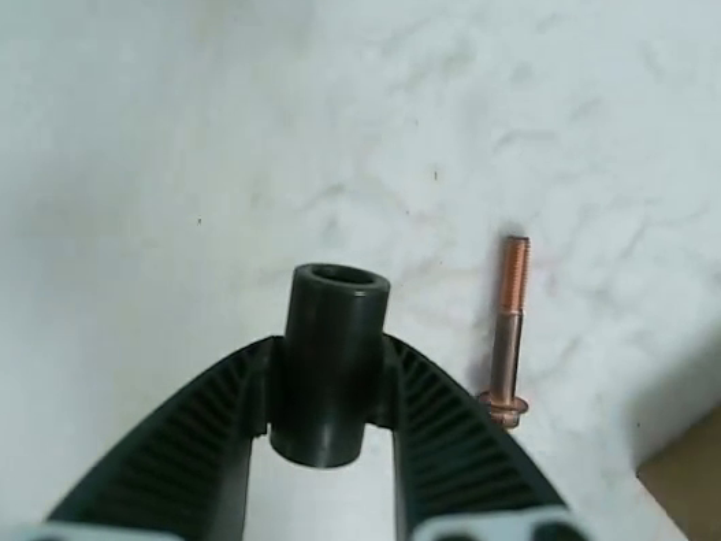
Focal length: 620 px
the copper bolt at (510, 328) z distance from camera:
23.4 cm.
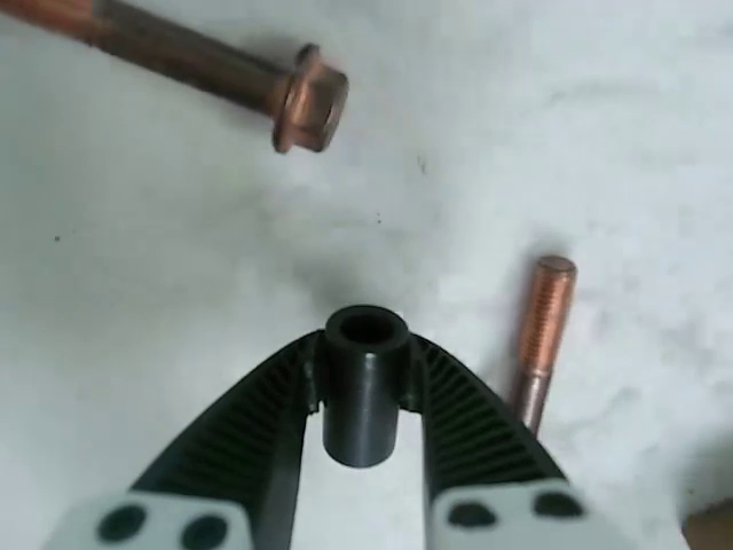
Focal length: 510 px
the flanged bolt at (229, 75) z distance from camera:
9.9 cm.
